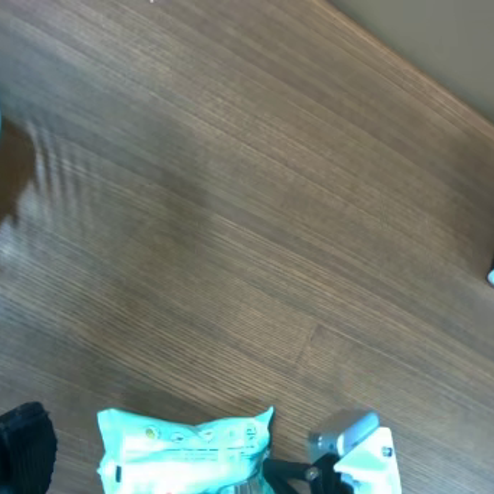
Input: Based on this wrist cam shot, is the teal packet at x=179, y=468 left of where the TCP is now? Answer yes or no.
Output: yes
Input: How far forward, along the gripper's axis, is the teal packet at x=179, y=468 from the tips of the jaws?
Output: Around 5.8 in to go.
